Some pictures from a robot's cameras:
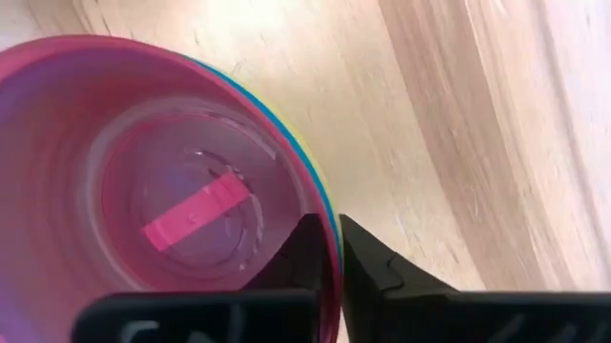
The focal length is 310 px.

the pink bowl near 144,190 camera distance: 5in
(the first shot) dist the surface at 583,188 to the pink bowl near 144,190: 7in
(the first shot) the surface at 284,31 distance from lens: 5in
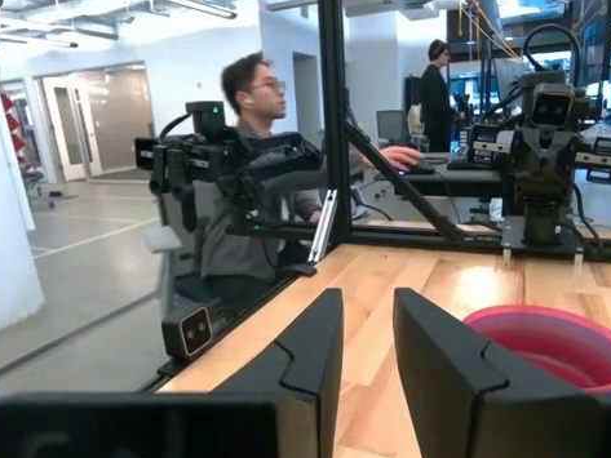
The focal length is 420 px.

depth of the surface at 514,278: 24in
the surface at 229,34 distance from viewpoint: 194in
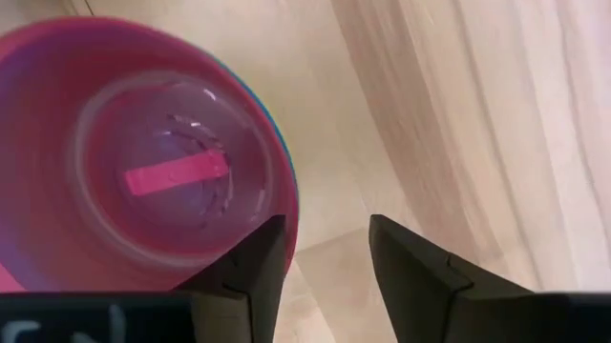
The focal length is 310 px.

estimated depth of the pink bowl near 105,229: 6in
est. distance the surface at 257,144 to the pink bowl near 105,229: 3in
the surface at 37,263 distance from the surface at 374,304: 6in
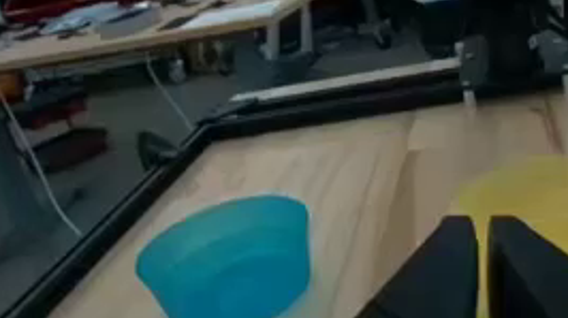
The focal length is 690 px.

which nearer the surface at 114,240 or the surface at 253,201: the surface at 253,201
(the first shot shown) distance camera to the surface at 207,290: 5in
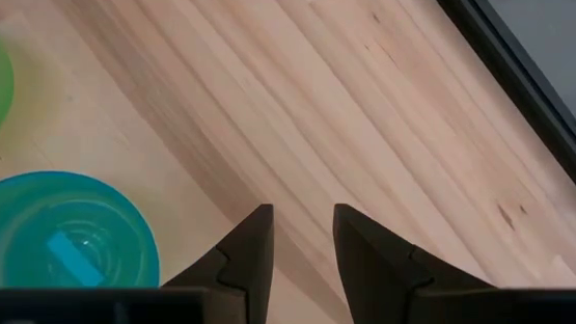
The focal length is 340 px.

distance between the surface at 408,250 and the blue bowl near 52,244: 9in
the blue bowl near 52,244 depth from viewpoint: 9in
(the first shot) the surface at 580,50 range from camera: 4in
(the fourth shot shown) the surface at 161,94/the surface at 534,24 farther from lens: the surface at 161,94
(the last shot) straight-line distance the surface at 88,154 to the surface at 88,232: 2in
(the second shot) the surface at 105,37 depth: 191in
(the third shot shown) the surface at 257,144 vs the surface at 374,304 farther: the surface at 374,304
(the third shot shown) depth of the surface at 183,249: 6in
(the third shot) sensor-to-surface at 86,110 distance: 5in
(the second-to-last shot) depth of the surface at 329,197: 24in
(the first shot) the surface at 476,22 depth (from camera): 4in
